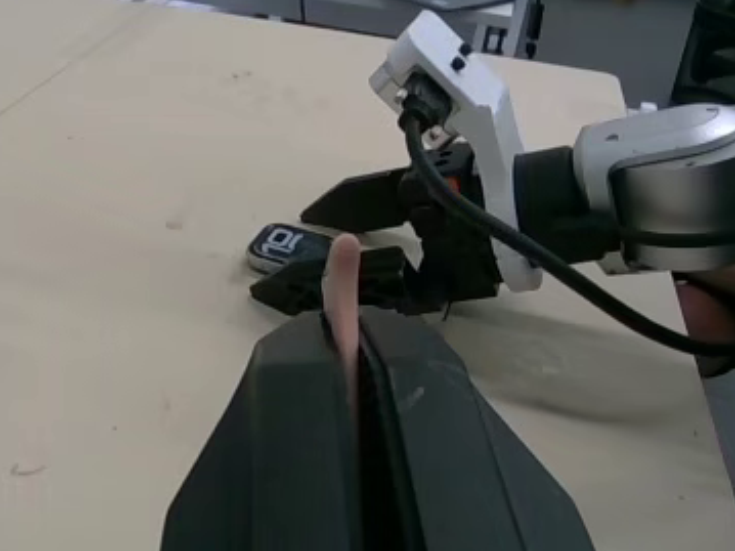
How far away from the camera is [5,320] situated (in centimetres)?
31.8

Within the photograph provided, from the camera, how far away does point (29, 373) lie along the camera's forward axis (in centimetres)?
29.6

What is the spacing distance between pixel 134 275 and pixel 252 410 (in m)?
0.300

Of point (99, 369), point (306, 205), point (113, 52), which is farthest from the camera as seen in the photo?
point (113, 52)

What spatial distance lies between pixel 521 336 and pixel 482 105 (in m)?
0.106

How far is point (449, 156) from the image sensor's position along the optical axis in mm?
339

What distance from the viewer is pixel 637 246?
1.041 ft

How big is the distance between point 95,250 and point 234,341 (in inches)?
3.63

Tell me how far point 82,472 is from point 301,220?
7.01 inches

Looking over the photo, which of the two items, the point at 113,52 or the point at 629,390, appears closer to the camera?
the point at 629,390

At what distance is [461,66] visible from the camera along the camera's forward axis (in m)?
0.316

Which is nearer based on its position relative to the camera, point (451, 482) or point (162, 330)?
point (451, 482)

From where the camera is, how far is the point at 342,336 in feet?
0.277

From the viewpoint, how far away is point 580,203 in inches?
12.59

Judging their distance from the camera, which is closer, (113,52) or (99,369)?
(99,369)

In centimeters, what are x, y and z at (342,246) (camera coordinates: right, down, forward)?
(-0.3, -0.4, 9.9)

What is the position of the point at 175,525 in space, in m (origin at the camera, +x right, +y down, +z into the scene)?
(-0.016, 0.021, 0.066)

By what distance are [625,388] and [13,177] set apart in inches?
12.64

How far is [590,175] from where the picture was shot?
1.028ft

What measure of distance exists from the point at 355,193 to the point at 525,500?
31.2 centimetres

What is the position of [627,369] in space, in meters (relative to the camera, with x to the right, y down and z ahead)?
(0.108, 0.039, 0.352)

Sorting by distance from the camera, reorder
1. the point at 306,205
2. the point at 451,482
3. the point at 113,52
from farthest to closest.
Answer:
the point at 113,52 → the point at 306,205 → the point at 451,482

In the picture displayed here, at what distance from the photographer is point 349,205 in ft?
1.242
